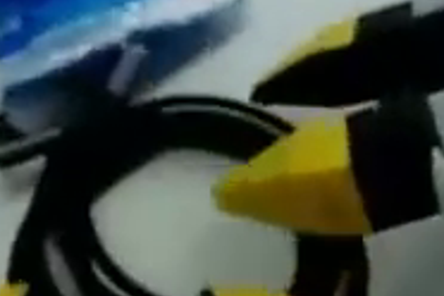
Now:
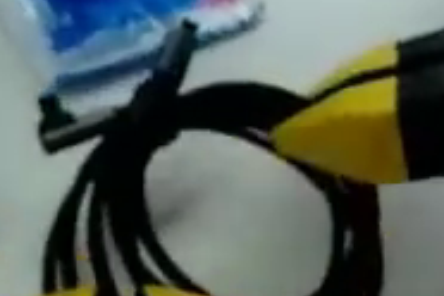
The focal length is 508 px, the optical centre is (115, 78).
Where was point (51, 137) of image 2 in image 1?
moved
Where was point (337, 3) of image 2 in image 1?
out of view
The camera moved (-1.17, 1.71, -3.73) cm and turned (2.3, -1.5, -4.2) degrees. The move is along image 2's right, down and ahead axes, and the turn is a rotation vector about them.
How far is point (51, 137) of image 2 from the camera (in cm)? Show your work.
Same point in image 1: it moved, so can't triangulate
Estimated depth ≈ 15.2 cm
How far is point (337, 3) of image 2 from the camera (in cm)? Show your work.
Same point in image 1: out of view, so can't triangulate
Estimated depth ≈ 29.7 cm
